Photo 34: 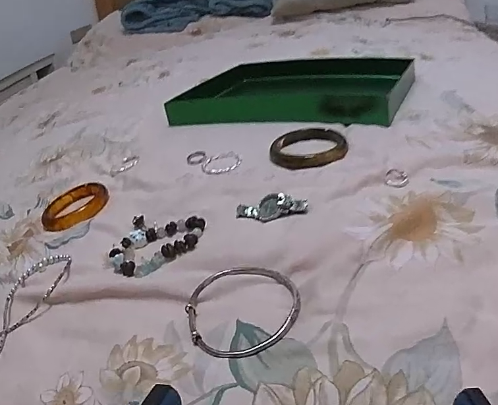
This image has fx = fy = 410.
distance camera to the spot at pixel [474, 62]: 66.3 centimetres
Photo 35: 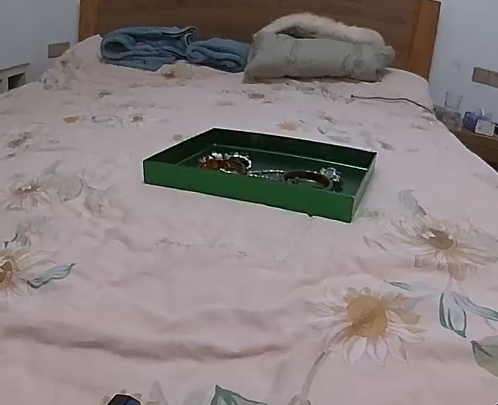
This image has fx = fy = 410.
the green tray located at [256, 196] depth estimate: 51.6 centimetres
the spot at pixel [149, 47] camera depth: 168.4 centimetres
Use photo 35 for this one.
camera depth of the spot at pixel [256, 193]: 51.5 centimetres
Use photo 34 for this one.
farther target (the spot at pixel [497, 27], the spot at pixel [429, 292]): the spot at pixel [497, 27]
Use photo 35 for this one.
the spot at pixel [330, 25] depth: 154.4 centimetres
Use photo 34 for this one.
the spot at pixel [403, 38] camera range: 93.9 centimetres
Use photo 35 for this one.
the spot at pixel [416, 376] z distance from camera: 24.9 centimetres
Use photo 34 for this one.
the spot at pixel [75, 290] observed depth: 27.9 centimetres
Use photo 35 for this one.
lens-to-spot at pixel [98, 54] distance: 173.9 centimetres
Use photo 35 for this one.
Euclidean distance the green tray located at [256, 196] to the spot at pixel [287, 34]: 130.4 centimetres
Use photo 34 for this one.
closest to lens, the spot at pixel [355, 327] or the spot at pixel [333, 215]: the spot at pixel [355, 327]
